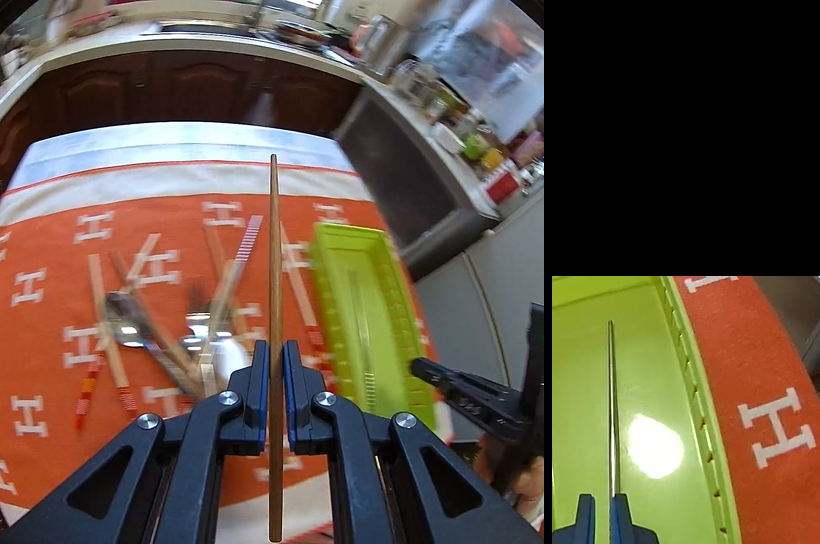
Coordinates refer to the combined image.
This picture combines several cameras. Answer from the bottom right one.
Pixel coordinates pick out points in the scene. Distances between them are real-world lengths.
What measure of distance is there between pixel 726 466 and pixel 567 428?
0.383 ft

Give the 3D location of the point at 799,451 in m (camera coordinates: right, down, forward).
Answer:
(0.079, 0.026, 0.199)

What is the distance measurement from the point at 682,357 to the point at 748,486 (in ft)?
0.31

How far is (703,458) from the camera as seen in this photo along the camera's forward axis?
0.19 meters

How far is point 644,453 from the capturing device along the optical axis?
196 millimetres

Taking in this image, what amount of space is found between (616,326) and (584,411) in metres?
0.07

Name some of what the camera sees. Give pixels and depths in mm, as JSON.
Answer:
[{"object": "green tray", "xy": [705, 399], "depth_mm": 162}, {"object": "cloth", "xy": [773, 358], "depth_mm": 223}]

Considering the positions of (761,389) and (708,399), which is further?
(761,389)

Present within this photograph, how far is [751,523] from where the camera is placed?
7.21 inches

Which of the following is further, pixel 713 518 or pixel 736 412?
pixel 736 412

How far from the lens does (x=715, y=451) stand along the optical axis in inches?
6.20

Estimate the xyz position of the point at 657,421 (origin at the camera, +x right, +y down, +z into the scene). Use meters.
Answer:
(-0.019, 0.007, 0.203)

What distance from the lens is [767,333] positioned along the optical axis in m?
0.23

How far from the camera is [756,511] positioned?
18.6 cm

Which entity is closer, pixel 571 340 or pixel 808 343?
pixel 571 340

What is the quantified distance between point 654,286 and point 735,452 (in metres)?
0.15

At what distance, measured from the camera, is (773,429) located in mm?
204

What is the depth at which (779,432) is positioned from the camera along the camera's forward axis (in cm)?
20.4
